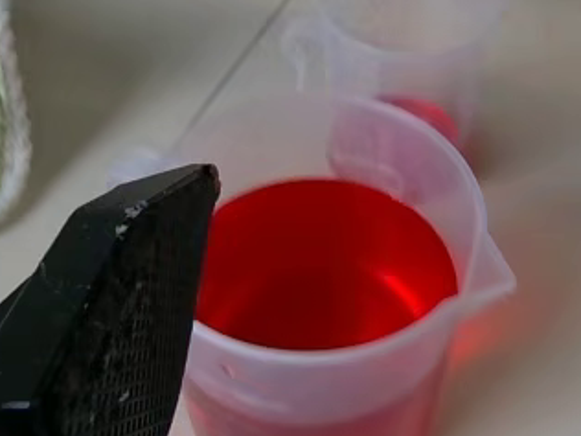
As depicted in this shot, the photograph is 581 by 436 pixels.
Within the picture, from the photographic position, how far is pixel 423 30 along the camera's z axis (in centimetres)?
32.3

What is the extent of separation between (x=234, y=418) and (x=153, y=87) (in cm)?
22.9

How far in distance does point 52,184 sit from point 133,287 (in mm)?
286

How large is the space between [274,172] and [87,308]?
18.4 centimetres

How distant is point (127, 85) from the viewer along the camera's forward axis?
389mm

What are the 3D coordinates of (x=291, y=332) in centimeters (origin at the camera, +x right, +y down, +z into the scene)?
(0.1, 3.9, 26.2)

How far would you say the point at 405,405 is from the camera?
0.213 meters

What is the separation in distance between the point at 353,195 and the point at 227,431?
85 millimetres

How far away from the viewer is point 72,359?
65mm

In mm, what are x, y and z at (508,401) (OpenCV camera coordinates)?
(81, 68, 271)

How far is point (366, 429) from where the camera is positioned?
0.697 ft

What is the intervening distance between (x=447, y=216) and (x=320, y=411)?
7.0cm

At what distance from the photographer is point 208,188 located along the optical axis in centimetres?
10.0

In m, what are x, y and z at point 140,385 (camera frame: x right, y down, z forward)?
(-0.015, 0.017, 0.078)

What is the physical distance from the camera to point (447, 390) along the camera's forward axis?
275 mm

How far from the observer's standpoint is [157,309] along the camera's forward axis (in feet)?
0.266

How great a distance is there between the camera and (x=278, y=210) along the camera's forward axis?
25.4 centimetres

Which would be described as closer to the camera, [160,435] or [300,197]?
[160,435]

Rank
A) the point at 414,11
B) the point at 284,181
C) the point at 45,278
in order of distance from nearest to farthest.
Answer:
the point at 45,278, the point at 284,181, the point at 414,11

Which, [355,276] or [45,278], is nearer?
[45,278]

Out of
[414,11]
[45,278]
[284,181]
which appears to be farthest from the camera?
[414,11]

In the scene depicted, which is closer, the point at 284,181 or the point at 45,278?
the point at 45,278

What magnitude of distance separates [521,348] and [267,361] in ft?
0.485
